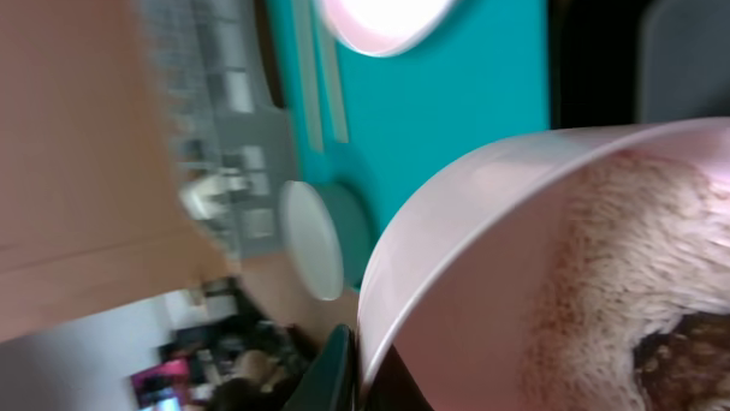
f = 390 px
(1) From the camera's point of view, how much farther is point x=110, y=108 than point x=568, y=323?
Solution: 73.0 centimeters.
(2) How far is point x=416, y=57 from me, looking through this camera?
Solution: 26.4 centimeters.
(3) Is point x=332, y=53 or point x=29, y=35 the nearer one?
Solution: Point x=332, y=53.
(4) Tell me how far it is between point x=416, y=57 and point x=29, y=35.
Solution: 92.2 centimeters.
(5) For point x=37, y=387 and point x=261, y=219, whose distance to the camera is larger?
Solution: Point x=37, y=387.
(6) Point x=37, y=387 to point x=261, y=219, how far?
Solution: 377.7 centimeters.
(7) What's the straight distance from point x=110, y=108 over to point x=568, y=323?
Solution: 100.9 centimeters.
